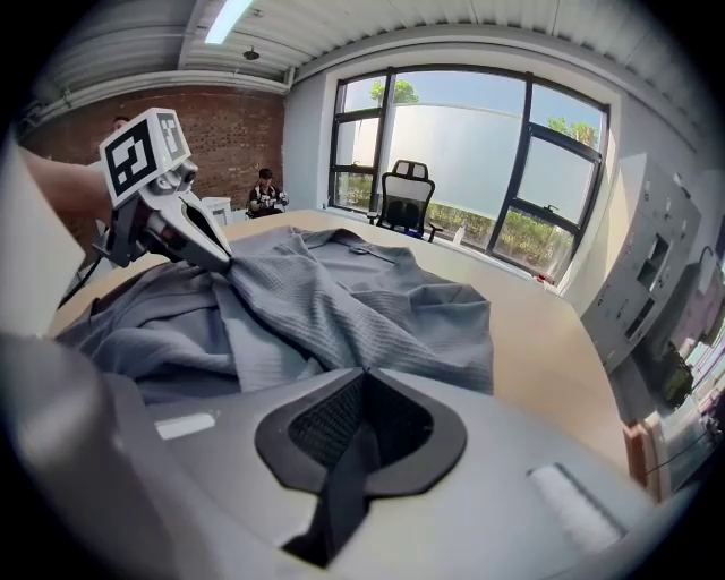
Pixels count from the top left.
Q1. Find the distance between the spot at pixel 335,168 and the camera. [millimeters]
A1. Approximately 2427 millimeters.

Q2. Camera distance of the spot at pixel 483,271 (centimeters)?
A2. That's 36.1 centimeters.

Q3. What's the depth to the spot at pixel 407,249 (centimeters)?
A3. Roughly 31.1 centimeters from the viewpoint.

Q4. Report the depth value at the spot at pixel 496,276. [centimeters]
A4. Roughly 34.5 centimeters.

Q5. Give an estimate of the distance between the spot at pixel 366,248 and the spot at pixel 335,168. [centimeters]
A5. Estimated: 282.2 centimeters.

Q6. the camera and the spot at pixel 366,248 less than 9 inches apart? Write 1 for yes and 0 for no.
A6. 0

